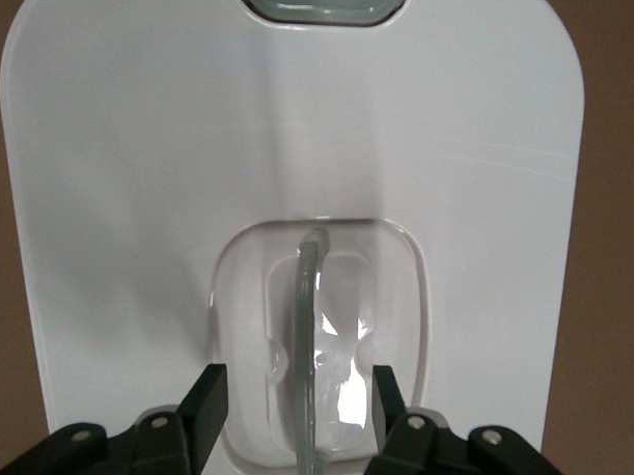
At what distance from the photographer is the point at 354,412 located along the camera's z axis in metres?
0.186

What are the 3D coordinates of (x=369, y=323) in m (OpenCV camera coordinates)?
(0.024, 0.038, 0.178)

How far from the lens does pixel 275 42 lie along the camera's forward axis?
14.8 centimetres

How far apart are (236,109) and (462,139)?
9.1 centimetres

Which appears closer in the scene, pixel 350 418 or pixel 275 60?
pixel 275 60

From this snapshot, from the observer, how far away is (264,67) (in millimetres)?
150

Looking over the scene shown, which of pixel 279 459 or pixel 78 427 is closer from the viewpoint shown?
pixel 78 427

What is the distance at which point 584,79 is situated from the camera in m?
0.177

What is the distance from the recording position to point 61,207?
0.154 metres

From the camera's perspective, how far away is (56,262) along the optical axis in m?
0.159

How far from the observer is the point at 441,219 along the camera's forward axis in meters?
0.170

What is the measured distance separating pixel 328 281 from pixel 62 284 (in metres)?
0.107

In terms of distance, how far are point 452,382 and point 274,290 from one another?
9.6cm

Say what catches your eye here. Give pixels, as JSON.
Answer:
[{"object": "upright clear handle", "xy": [311, 336]}]

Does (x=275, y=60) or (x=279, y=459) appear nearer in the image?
(x=275, y=60)

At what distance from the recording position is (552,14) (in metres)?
0.158

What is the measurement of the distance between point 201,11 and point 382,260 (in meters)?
0.117

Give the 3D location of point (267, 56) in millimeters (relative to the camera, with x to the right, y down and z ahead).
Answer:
(-18, -66, 149)
